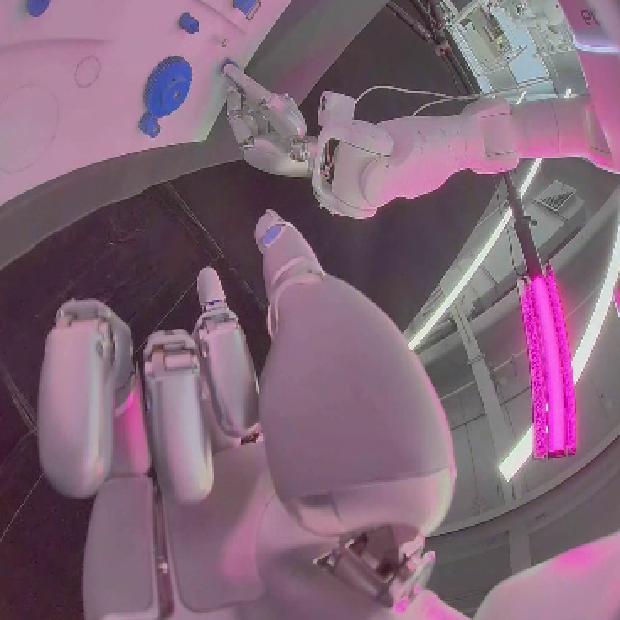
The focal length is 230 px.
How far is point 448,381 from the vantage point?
258.2 cm

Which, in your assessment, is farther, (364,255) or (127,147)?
(364,255)

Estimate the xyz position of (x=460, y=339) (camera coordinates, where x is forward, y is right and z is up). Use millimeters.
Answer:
(2652, 1985, -308)

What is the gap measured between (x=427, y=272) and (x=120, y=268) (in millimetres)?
1528

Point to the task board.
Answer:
(17, 106)

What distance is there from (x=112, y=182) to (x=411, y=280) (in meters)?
1.38

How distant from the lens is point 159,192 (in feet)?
2.65

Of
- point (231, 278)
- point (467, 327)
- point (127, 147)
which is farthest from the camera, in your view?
point (467, 327)

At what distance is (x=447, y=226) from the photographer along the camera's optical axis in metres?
1.21

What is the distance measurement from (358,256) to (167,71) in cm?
109.8

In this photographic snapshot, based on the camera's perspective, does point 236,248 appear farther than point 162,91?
Yes

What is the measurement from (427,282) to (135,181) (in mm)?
1436

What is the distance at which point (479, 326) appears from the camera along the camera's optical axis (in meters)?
2.67

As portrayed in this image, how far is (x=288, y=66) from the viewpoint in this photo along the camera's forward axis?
380 mm

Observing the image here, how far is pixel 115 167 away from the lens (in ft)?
0.63

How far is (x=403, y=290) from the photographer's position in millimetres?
1294

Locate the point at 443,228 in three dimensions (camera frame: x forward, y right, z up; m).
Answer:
(1.203, 0.801, 0.378)

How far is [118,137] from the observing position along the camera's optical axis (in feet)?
0.54
